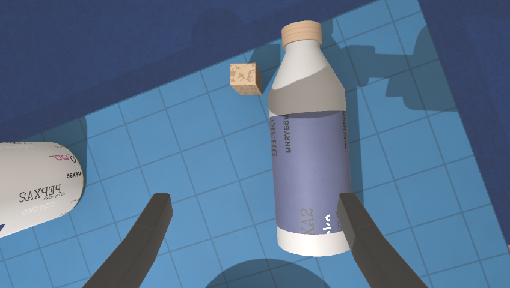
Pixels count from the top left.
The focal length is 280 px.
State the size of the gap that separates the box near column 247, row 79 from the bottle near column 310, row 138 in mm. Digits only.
8
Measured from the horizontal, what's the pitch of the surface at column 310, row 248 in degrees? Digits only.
11
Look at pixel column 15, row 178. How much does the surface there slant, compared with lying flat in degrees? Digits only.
90
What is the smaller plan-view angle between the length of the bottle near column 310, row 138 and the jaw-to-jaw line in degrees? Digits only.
86
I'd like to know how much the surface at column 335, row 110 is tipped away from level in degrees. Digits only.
39
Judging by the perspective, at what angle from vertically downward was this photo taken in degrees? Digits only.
7
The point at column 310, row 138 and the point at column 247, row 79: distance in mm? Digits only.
61
